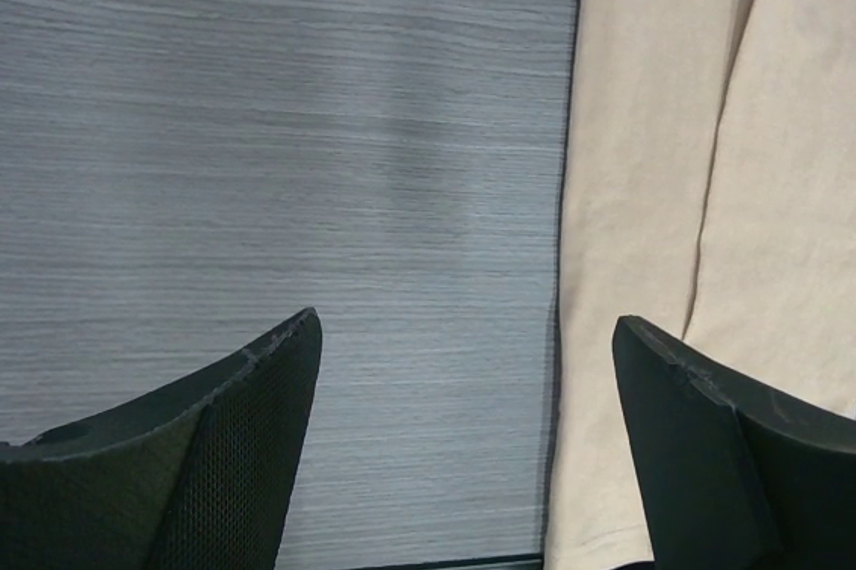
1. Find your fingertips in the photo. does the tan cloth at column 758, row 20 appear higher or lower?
Higher.
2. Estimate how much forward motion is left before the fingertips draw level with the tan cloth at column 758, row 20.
0.199 m.
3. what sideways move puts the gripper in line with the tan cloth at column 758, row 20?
0.144 m right.
